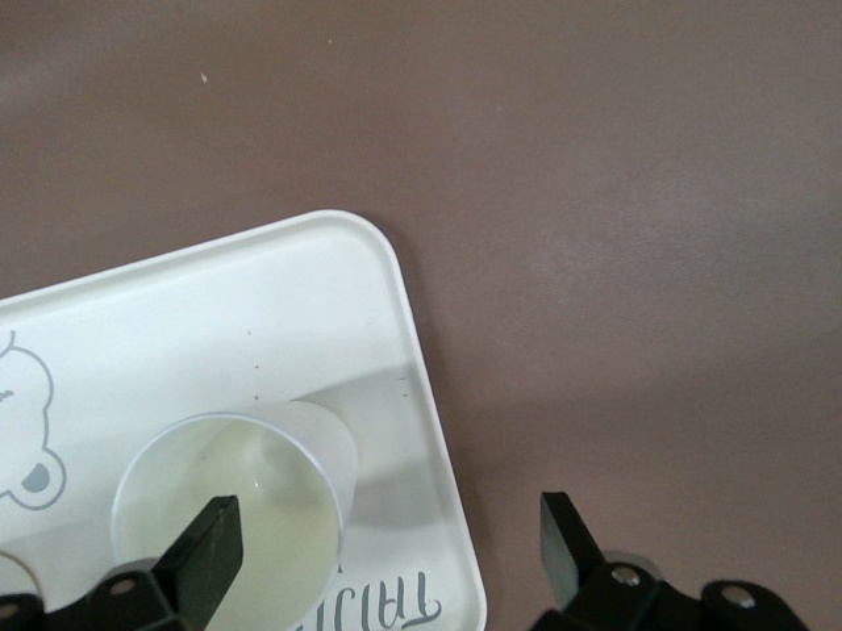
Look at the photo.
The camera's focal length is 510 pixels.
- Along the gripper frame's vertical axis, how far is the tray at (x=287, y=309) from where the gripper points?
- up by 0.054 metres
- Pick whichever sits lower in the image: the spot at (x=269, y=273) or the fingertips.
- the fingertips
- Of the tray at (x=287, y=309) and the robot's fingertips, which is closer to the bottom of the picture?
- the robot's fingertips
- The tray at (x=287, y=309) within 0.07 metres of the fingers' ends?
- no
